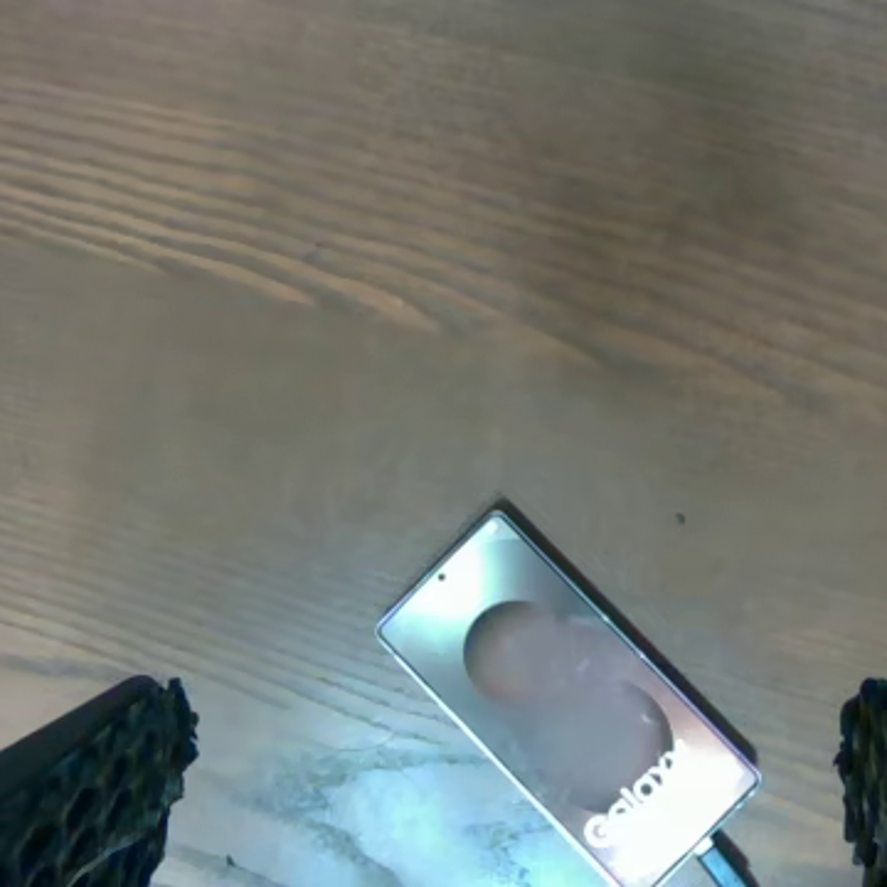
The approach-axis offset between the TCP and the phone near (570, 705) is 192 millimetres.
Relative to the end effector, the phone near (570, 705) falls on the right.
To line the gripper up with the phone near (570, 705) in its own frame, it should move 23 millimetres to the right and 184 millimetres down.
